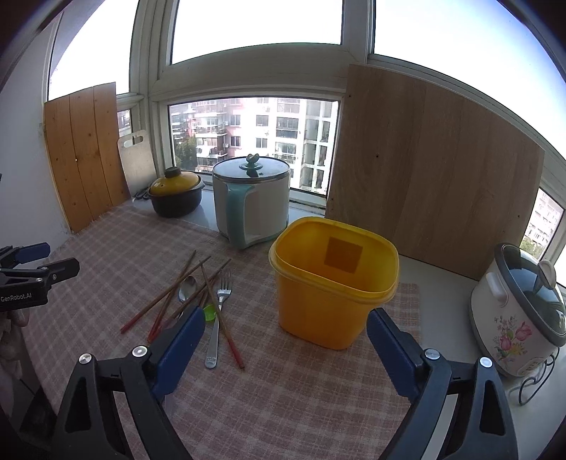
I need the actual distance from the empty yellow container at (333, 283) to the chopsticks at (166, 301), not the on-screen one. 28.2 centimetres
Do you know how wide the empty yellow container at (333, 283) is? 12.4 centimetres
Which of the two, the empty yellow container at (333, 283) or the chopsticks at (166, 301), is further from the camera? The chopsticks
